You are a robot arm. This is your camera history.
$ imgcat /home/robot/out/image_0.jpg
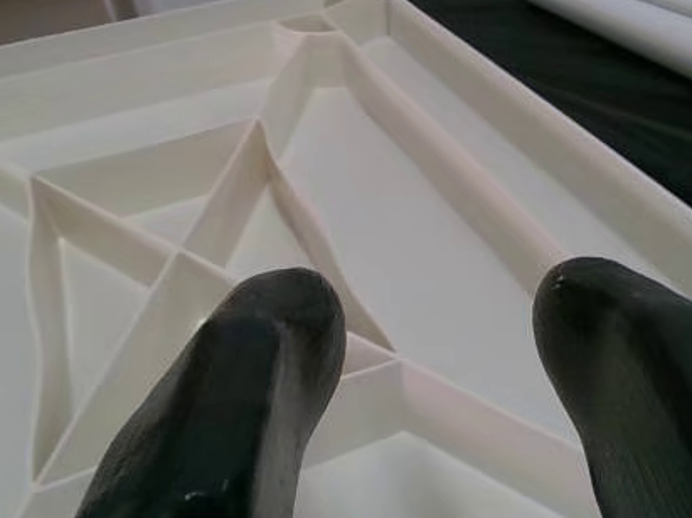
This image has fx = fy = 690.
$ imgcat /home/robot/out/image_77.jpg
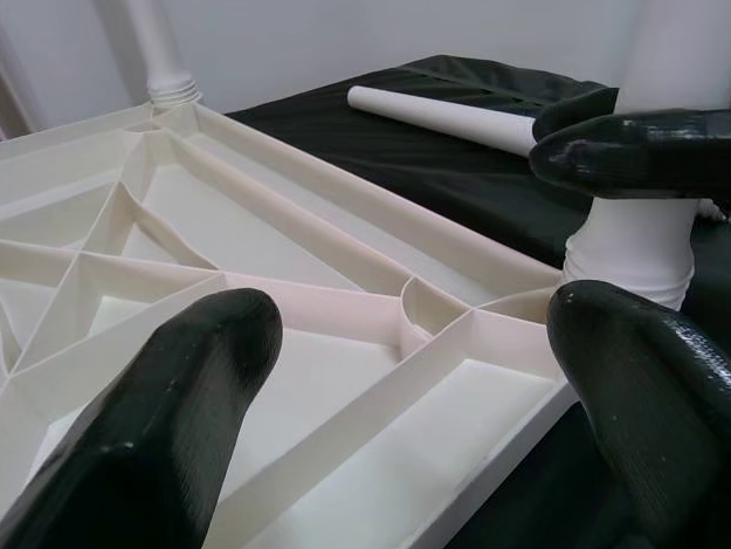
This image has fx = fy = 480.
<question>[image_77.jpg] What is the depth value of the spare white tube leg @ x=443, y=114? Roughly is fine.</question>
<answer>About 45 cm</answer>
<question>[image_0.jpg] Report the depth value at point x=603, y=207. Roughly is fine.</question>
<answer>About 25 cm</answer>
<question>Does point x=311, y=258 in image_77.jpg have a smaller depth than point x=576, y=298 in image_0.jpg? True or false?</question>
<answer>False</answer>
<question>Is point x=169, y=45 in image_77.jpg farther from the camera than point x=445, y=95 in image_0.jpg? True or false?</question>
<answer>True</answer>
